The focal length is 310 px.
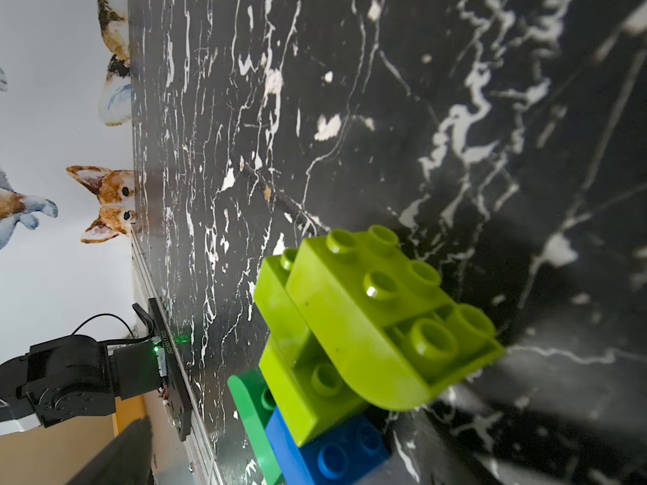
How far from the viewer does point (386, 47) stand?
9.9 centimetres

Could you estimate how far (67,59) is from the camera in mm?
442

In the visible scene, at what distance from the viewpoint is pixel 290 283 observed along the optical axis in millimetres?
88

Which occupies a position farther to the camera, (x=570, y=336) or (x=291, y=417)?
(x=291, y=417)

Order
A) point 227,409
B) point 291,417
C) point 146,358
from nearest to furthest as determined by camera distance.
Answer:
point 291,417 → point 227,409 → point 146,358

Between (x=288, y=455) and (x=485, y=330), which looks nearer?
(x=485, y=330)

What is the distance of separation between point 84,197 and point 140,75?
28.2cm

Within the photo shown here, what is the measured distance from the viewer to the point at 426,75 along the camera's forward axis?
0.296ft

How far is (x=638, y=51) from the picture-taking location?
0.061m

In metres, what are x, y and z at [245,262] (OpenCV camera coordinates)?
(-0.049, 0.012, 0.186)

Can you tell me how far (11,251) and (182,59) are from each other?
0.535m

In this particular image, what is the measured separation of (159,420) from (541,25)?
26.67 inches

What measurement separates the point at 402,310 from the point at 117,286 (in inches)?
29.08

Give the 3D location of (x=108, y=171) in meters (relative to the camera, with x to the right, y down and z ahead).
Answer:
(-0.398, -0.121, 0.532)

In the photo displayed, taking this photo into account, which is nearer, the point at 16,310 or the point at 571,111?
the point at 571,111

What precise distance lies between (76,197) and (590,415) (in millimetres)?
688

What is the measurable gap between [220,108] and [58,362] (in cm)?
33.0

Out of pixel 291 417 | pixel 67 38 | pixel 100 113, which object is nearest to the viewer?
pixel 291 417

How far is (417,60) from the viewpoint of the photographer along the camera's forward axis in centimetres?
9.2

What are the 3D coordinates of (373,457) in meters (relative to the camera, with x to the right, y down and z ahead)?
(0.016, 0.067, 0.103)

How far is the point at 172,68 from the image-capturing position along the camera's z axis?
0.272 metres

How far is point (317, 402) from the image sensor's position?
0.088m

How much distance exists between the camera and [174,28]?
0.257m
